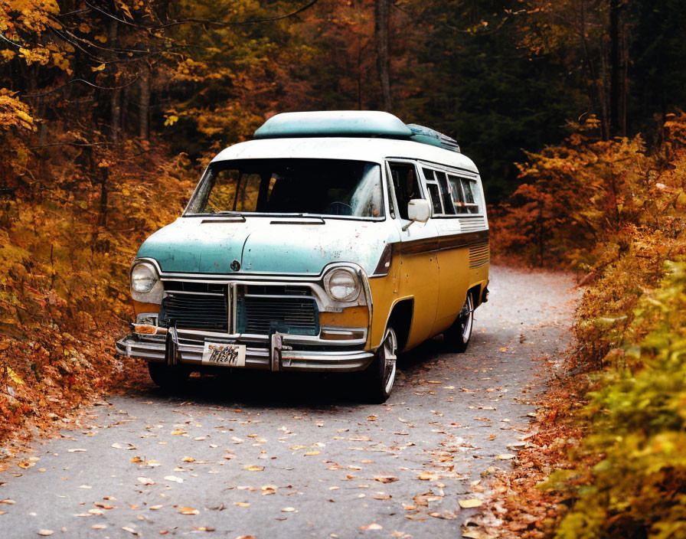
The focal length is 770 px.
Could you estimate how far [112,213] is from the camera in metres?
11.4

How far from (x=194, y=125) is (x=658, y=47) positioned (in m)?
16.7

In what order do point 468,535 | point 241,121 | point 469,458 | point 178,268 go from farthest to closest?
point 241,121, point 178,268, point 469,458, point 468,535

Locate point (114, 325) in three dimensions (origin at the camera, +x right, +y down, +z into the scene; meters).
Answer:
(-2.77, 0.67, 9.38)

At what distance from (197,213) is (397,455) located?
3565 millimetres

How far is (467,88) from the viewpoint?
29859 millimetres

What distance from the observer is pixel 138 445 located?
582 centimetres

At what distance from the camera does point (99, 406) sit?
693cm

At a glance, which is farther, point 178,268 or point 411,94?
point 411,94

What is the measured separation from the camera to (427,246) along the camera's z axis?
8.34m

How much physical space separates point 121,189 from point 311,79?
78.3 ft

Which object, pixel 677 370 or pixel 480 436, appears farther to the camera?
pixel 480 436

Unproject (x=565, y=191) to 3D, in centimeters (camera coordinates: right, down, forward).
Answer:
(632, -221, 2200)

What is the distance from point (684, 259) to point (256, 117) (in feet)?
68.9

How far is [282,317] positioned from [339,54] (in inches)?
1174

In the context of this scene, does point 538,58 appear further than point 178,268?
Yes

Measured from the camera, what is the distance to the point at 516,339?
11609mm

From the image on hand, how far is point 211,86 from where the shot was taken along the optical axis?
26.1 meters

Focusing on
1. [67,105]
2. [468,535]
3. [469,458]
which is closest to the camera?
[468,535]

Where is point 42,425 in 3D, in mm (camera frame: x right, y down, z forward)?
(-2389, 1239, 6152)

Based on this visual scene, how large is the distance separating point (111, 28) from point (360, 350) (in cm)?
816

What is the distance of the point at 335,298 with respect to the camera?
6.76m

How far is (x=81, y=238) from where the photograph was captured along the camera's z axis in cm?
1019
